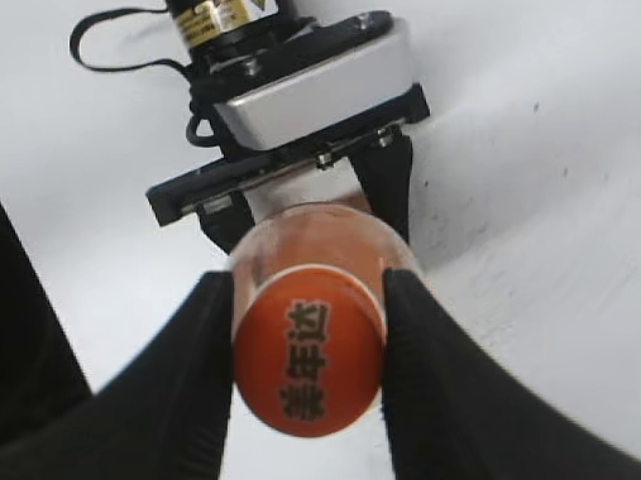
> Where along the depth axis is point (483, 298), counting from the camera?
roughly 0.347 m
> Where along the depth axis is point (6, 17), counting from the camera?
roughly 0.363 m
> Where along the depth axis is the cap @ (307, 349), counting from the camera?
roughly 0.112 m
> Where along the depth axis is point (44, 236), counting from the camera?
roughly 0.369 m
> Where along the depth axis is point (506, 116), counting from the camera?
roughly 0.338 m
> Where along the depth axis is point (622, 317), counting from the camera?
roughly 0.340 m
